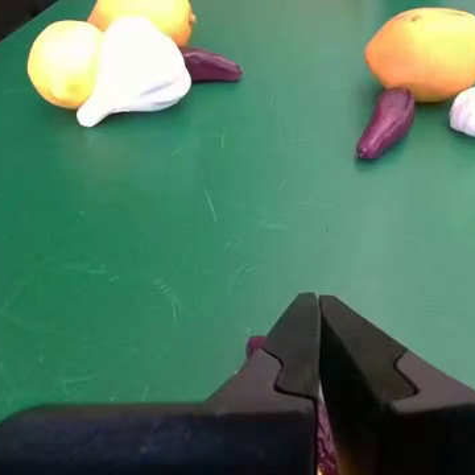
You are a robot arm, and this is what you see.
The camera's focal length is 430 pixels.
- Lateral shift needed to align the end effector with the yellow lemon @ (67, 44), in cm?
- 13.9 centimetres to the left, roughly.
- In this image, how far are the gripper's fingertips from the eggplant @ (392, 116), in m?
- 0.177 metres.
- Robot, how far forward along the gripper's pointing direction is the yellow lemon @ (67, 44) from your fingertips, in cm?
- Roughly 18.8 centimetres ahead of the tips.
